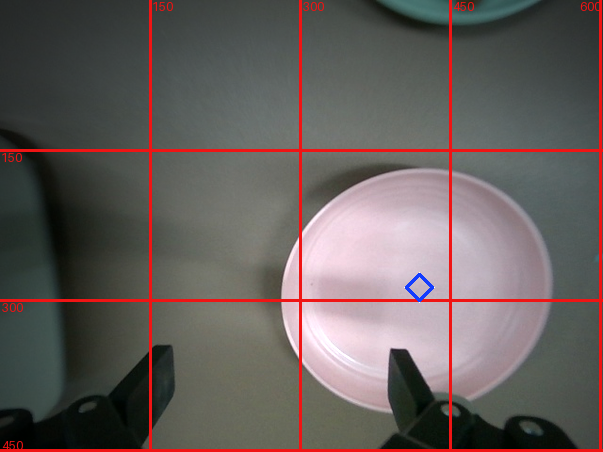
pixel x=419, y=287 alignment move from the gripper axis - 103 mm to the right and 4 mm up.
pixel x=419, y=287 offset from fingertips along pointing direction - 130 mm.
